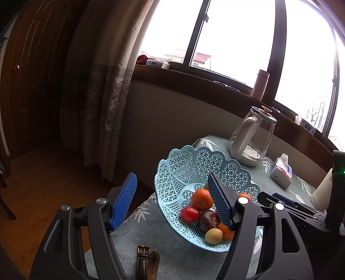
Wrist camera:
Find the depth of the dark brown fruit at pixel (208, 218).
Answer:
~16.6 cm
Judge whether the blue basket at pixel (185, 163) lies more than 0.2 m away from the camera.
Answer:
yes
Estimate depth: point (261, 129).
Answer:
~35.8 cm
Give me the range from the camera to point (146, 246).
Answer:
~13.2 cm
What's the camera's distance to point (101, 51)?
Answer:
~63.7 cm
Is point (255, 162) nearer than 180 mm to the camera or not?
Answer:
no
